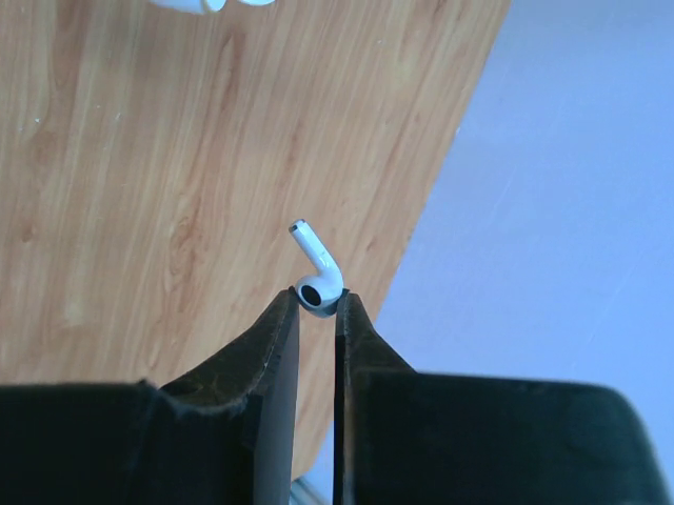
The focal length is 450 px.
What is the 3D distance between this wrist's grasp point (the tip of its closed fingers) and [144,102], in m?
0.18

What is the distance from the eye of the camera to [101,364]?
1.062 feet

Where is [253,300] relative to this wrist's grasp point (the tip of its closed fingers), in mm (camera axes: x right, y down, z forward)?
(-69, 27, 269)

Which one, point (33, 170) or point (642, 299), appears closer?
point (33, 170)

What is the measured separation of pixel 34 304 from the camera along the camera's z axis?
26.5 cm

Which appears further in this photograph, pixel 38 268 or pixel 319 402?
pixel 319 402

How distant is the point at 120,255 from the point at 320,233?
198 mm

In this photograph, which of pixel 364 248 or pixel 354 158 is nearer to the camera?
pixel 354 158

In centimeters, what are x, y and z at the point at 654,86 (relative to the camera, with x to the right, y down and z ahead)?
(30.6, -16.0, 43.5)

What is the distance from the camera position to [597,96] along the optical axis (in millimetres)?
464

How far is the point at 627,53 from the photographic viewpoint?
44.8cm

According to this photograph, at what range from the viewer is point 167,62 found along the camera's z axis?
0.26m

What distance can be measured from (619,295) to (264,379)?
48.1 centimetres

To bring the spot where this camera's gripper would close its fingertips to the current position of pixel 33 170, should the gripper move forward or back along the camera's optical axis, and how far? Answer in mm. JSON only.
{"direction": "forward", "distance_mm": 83}

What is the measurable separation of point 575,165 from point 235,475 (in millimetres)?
510

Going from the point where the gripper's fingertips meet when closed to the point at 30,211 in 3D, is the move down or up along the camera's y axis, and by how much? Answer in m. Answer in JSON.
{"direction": "up", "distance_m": 0.039}

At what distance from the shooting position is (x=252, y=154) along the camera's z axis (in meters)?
0.34

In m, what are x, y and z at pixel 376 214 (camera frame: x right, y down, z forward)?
(0.044, -0.043, 0.505)

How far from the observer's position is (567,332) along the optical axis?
48.9cm

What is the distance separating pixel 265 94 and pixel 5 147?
0.536 ft

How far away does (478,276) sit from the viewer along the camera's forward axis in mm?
546

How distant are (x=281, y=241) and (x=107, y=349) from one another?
0.16 metres

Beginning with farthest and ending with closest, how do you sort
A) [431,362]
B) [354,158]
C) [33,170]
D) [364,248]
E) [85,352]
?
[431,362] > [364,248] > [354,158] > [85,352] > [33,170]

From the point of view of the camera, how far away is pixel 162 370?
372 millimetres

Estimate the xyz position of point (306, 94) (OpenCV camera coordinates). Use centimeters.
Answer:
(-2.3, -12.3, 34.9)

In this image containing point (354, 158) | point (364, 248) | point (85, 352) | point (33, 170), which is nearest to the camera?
point (33, 170)

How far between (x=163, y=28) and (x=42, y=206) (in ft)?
0.39
